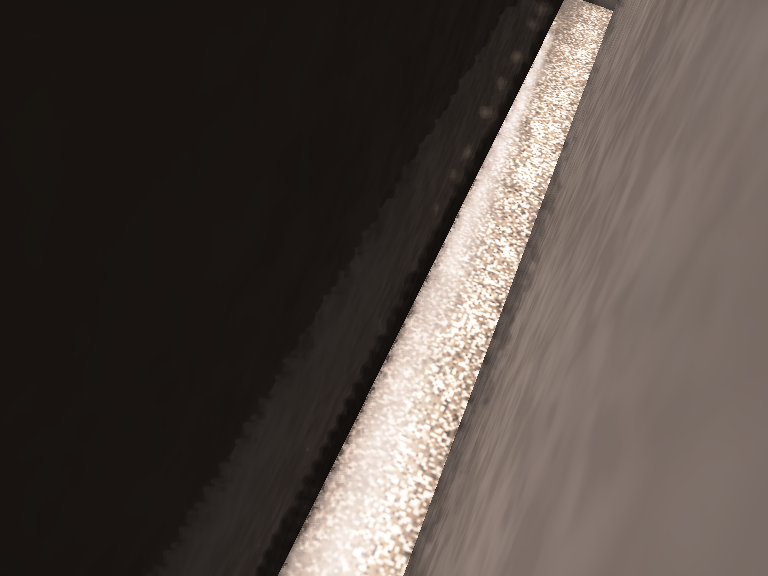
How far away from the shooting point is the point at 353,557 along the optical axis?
1.049 meters

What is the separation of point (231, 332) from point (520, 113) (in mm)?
1649

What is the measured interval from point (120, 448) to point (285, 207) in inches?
5.73

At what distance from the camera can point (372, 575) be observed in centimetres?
103.6

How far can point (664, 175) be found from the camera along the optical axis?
1.001ft

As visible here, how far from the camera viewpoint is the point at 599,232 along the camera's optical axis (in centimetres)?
43.9

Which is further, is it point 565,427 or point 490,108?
point 490,108

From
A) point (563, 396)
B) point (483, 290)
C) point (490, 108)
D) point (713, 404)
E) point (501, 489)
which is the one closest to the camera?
point (713, 404)

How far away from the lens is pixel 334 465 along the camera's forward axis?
1.139 metres

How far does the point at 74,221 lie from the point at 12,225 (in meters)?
0.025

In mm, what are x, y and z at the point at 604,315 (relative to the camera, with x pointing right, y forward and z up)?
(93, 311, -12)

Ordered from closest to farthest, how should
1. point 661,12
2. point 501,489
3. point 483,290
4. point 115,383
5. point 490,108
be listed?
point 115,383
point 501,489
point 661,12
point 490,108
point 483,290

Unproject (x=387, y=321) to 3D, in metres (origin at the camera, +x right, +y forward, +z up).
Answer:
(0.005, 1.076, -0.049)

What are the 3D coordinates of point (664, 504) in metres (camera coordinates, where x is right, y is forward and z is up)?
(0.058, 0.153, -0.045)

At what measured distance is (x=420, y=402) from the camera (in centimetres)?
124.5

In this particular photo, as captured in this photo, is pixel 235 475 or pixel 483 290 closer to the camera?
pixel 235 475

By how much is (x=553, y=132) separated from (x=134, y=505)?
5.555 feet

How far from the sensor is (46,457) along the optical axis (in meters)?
0.237

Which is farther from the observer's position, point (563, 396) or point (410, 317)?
point (410, 317)

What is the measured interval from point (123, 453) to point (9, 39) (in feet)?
0.628

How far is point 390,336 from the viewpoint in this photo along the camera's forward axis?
1.214 meters

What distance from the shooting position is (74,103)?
0.179 m

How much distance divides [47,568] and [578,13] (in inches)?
94.66
